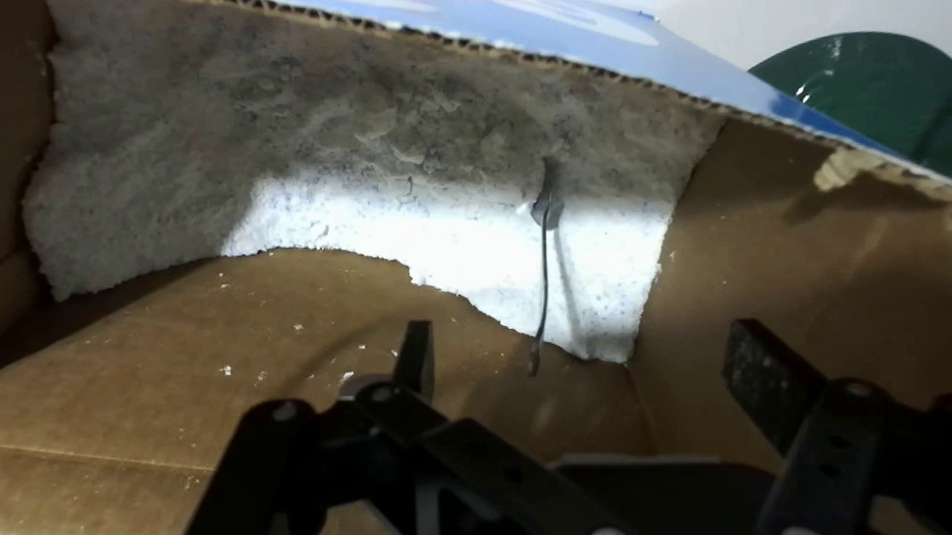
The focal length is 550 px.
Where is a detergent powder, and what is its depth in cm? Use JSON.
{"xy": [446, 222], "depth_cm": 31.8}
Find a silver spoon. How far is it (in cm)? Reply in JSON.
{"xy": [545, 268], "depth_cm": 30.4}
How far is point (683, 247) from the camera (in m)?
0.255
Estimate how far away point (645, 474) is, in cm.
9.3
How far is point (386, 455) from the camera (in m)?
0.110
